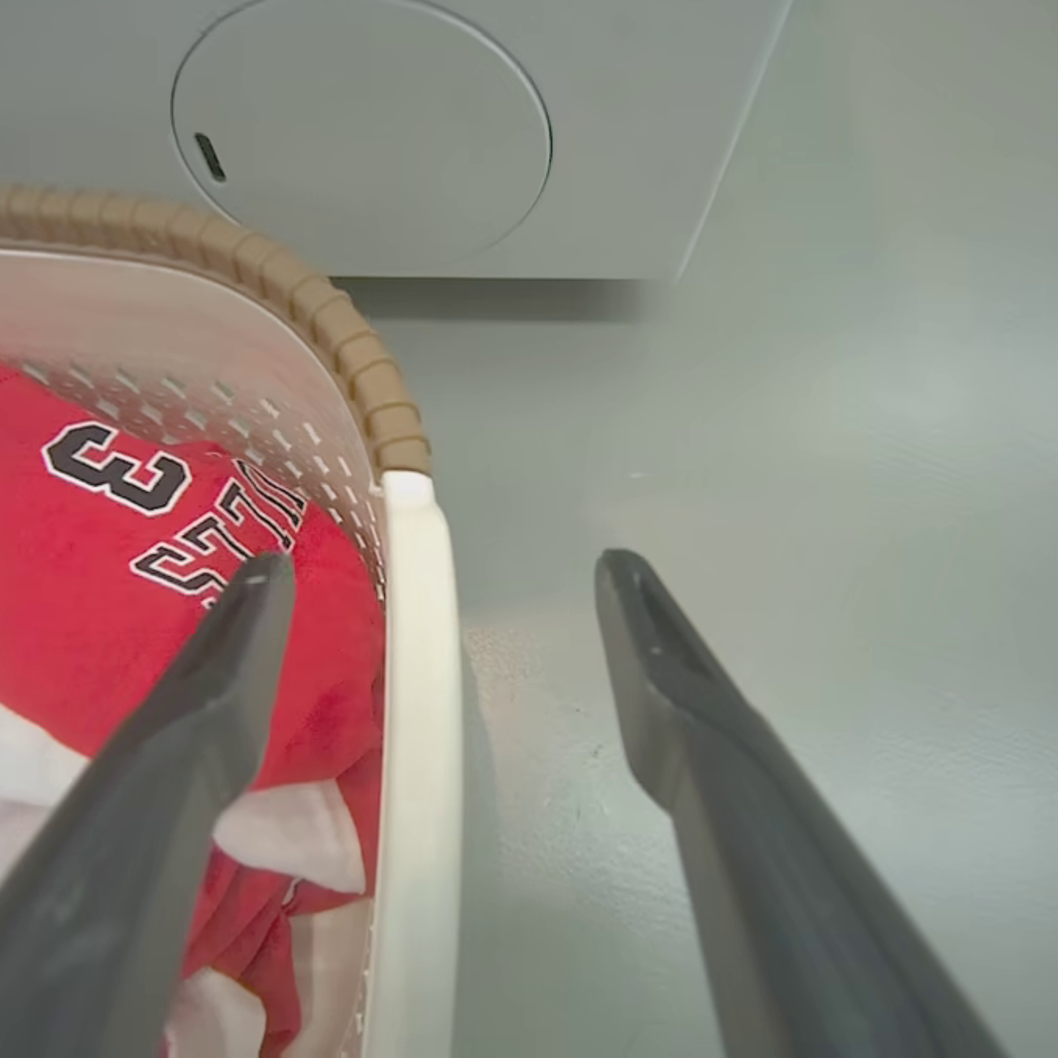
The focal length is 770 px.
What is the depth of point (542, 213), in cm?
24.7
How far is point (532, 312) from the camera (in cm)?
30.1
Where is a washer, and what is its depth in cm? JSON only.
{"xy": [486, 105], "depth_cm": 20.9}
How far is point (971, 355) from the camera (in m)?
0.284
